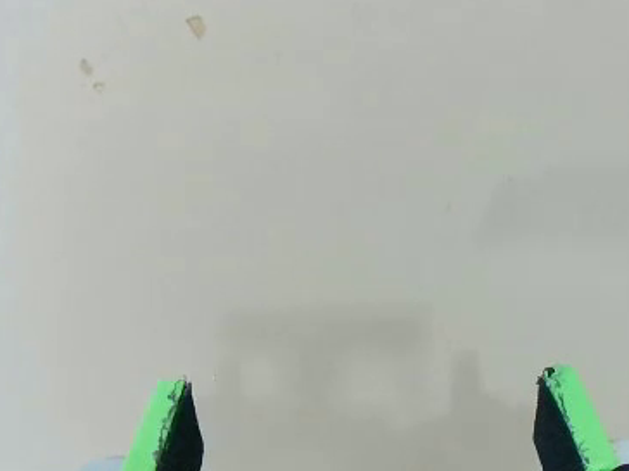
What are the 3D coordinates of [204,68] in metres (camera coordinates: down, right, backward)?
(-0.076, -0.051, -0.276)

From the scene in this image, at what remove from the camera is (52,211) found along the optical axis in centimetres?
28.7

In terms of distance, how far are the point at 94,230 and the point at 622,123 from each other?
240 millimetres

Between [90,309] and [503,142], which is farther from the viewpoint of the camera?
[90,309]

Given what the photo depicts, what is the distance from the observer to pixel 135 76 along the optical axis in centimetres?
28.3

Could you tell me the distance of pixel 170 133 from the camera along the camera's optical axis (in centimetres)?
27.7

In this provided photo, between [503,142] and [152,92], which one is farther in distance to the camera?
[152,92]

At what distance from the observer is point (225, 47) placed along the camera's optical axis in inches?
10.84

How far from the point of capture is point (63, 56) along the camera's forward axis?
293 millimetres

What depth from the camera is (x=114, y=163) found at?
282 millimetres

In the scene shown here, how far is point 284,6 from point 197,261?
12.1cm

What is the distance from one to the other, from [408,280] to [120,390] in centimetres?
14.0

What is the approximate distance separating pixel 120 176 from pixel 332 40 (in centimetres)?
11.5

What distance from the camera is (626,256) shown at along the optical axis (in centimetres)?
23.4

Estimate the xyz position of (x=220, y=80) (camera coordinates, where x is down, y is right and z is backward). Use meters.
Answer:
(-0.070, -0.043, -0.274)

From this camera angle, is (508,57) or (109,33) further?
(109,33)

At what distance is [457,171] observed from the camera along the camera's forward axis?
0.250 meters

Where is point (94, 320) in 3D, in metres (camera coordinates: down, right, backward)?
(0.039, -0.103, -0.278)

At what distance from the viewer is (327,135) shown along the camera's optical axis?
26.2 centimetres

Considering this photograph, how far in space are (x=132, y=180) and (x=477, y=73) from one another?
16.0cm
